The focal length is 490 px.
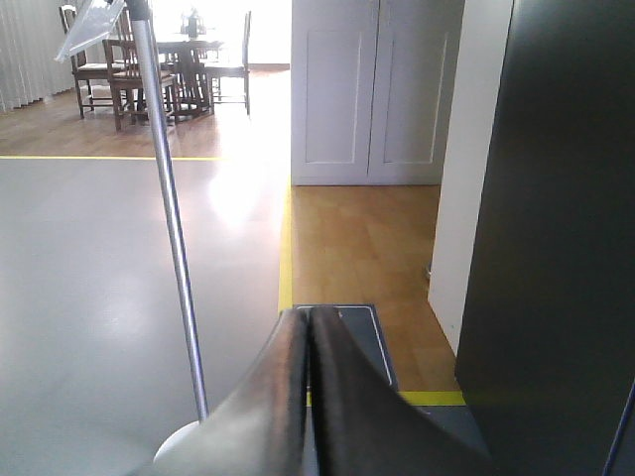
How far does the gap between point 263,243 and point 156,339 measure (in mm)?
780

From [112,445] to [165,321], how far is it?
53.0cm

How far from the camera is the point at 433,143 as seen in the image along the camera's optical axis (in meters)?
2.96

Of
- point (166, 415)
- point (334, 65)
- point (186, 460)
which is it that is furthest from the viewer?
point (334, 65)

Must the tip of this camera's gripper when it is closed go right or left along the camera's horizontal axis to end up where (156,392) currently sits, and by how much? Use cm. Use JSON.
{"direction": "left", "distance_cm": 43.6}

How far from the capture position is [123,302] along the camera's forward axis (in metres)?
1.86

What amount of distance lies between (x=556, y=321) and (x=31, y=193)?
2959 millimetres

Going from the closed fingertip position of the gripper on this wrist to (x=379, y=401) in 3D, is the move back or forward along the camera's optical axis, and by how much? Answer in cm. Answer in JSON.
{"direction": "back", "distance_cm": 4.4}

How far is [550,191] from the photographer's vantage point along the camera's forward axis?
912mm

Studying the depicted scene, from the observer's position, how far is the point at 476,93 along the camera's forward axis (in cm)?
136.6

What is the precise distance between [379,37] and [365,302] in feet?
5.18

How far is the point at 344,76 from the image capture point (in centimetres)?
279.2

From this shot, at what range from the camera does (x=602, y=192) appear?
76.2 centimetres

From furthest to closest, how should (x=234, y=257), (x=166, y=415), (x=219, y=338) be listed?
(x=234, y=257), (x=219, y=338), (x=166, y=415)

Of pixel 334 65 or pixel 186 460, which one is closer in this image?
pixel 186 460

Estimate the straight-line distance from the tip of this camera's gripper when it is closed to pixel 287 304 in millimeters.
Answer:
1743

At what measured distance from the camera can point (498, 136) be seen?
1139mm

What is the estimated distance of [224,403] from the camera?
7.7cm

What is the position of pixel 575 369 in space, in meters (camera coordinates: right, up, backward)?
(0.457, -0.260, -0.834)

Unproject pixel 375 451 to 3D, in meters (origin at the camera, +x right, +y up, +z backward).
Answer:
(0.009, -0.030, -0.062)

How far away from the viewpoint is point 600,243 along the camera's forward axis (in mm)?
765

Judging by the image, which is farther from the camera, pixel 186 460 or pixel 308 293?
pixel 308 293

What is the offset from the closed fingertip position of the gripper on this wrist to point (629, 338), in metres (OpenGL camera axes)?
(0.462, -0.145, -0.581)

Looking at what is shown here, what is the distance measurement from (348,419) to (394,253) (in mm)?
2189

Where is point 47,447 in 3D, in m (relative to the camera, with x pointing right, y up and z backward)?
(-0.661, -0.592, -1.254)

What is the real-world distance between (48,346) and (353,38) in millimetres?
2098

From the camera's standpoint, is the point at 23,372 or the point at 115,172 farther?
the point at 115,172
